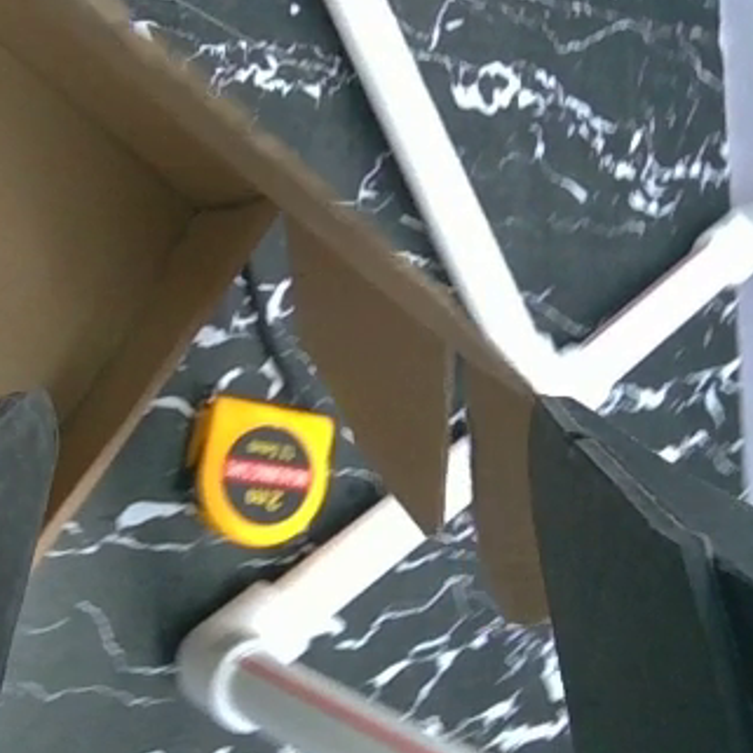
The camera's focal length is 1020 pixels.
Is the gripper opening of 30 millimetres wide enough to fit around the tape measure? (Y/N)
Answer: N
Assuming the camera doesn't move, which way should the tape measure be pushed sideways so it sits in the horizontal centre of the image?
Answer: Right
